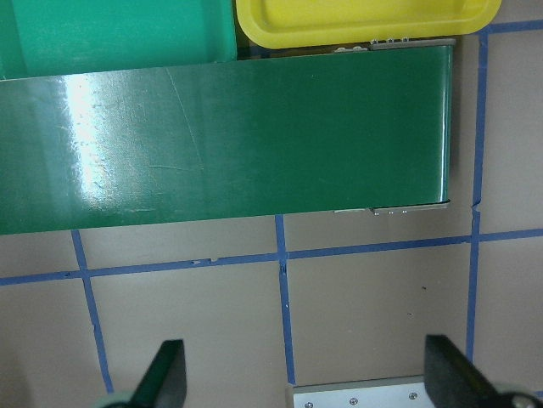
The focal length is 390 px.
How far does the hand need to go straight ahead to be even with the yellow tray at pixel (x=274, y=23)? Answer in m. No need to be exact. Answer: 0.28 m
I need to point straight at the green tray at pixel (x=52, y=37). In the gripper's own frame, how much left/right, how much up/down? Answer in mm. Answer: 248 mm left, 204 mm up
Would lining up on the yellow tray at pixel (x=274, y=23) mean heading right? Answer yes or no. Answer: no
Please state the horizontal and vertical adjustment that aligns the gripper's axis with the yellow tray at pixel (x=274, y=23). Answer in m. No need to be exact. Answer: 0.01 m left, 0.22 m up
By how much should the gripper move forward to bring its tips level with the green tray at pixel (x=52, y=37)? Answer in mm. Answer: 281 mm
